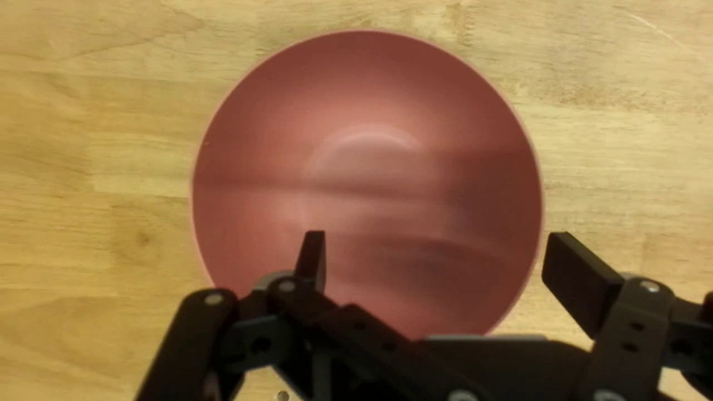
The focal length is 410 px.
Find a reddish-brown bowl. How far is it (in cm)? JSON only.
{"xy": [365, 146], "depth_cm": 26.3}
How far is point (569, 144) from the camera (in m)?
0.263
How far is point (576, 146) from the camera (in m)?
0.263
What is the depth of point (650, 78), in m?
0.254
